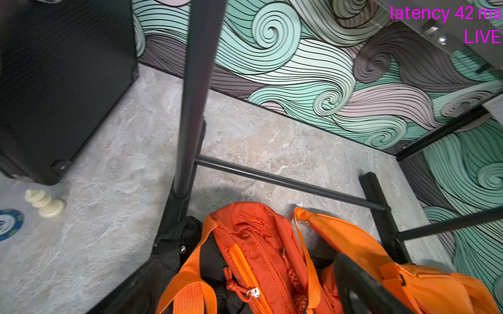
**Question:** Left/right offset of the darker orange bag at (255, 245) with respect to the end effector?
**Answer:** Relative to the jaws, the side-to-side position of the darker orange bag at (255, 245) is 1.2 centimetres to the right.

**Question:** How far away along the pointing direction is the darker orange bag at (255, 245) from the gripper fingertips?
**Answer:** Along the tool axis, the darker orange bag at (255, 245) sits beyond the tool tip by 13.3 centimetres.

